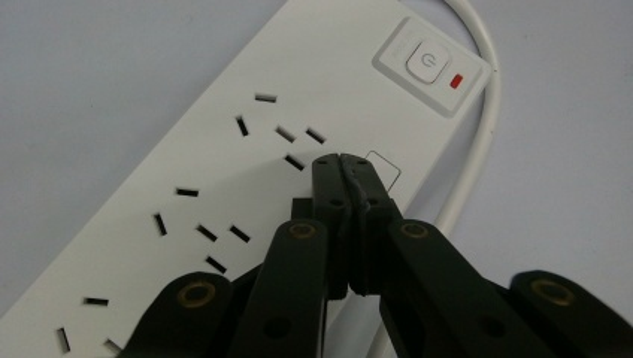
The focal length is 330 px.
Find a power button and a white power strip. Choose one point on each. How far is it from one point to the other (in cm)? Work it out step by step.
Power button: at (429, 58), depth ≈ 12.7 cm
White power strip: at (321, 93), depth ≈ 12.3 cm
Difference in the image plane ≈ 4.5 cm
Depth difference = 12.7 - 12.3 = 0.4 cm
Distance = √(difference in the image plane² + depth difference²) = √(4.5² + 0.4²) = 4.5 cm
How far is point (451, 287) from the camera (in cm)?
5.8
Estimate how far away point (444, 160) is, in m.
0.147
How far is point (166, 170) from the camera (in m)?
0.112
